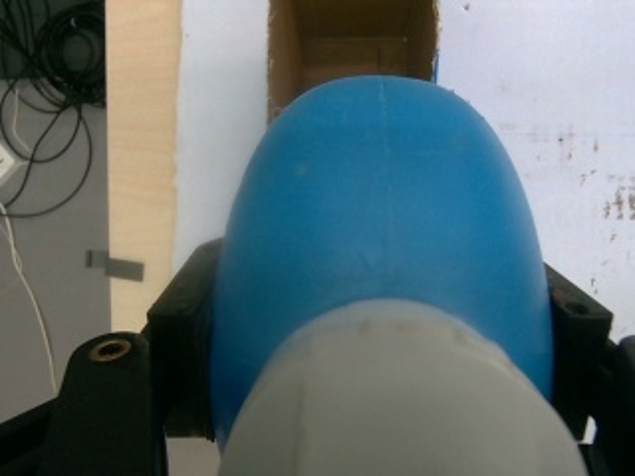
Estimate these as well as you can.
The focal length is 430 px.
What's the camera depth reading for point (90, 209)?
1196 mm
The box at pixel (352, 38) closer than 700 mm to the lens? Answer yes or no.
yes
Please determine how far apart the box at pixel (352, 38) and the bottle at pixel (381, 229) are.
380 mm
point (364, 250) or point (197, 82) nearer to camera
point (364, 250)
